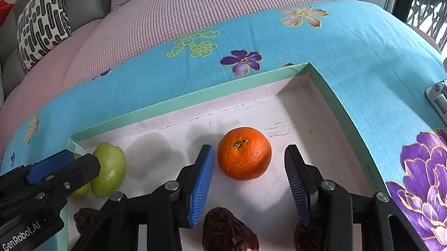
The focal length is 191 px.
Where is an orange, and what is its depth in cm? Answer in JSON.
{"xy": [244, 153], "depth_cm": 11.8}
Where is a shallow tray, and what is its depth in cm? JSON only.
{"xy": [175, 104], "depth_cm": 16.3}
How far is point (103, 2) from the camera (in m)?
0.599
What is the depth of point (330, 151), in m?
0.139
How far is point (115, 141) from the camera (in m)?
0.170
